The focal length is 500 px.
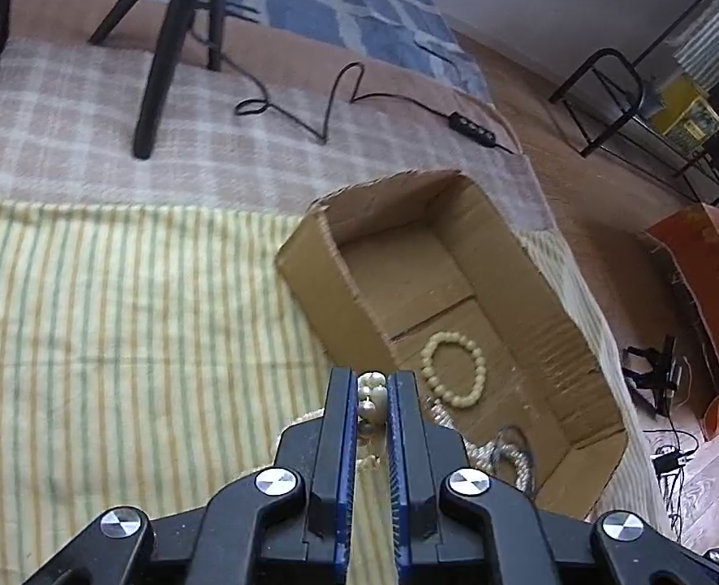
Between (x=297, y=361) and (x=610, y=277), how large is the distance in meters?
1.31

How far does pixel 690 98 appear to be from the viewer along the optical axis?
1.70 meters

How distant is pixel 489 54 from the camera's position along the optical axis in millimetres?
1813

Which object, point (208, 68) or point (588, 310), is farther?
point (588, 310)

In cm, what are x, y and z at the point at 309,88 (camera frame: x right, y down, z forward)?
(-4.9, -19.7, 45.5)

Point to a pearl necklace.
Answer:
[370,398]

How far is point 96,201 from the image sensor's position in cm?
28.1

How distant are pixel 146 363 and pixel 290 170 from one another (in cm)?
20.1

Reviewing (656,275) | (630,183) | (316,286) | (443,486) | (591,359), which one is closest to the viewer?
(443,486)

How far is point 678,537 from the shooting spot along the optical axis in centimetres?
95.3

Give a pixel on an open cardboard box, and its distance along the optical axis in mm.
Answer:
(322, 267), 286 mm

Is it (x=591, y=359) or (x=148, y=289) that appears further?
(x=591, y=359)

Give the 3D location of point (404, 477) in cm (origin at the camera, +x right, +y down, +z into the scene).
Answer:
(0.8, 3.3, 8.5)

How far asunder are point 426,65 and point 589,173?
50.98 inches

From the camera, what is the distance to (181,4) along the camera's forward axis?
275 millimetres

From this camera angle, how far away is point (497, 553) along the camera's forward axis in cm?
6.3

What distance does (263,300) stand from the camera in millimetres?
313

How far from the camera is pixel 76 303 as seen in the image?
9.63 inches

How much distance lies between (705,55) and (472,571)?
221.2cm
